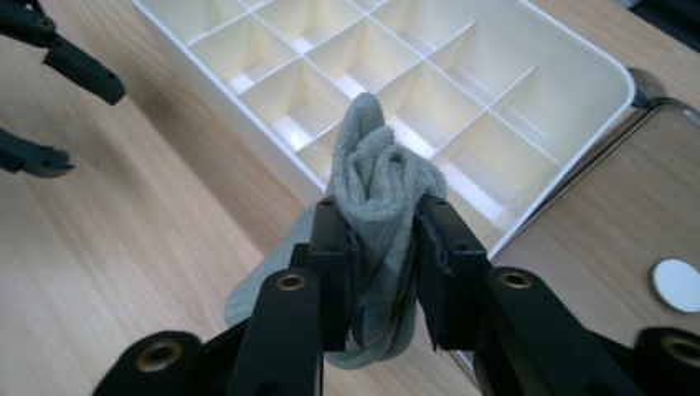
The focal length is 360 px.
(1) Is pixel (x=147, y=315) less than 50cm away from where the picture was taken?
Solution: Yes.
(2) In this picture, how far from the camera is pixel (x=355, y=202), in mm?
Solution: ~92mm.
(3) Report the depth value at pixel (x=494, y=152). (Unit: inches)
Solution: ~10.1in.
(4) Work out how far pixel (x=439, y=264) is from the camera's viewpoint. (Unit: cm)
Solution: ~7.5cm.
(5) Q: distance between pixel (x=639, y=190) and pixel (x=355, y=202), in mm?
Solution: ~283mm.
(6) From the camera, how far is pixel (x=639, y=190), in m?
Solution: ~0.271m.
